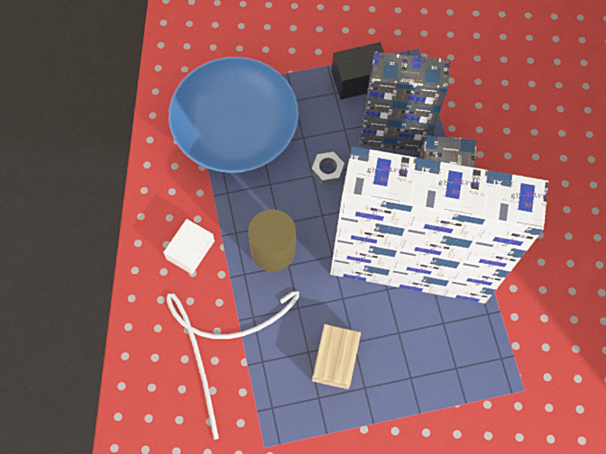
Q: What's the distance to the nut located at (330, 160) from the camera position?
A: 1.198 metres.
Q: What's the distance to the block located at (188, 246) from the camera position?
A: 1.134 metres.
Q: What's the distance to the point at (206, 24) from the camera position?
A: 1.284 metres.
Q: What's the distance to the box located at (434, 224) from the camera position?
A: 0.927 metres.
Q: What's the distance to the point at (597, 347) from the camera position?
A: 1.127 metres.
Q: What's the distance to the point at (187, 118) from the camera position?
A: 1.211 metres.
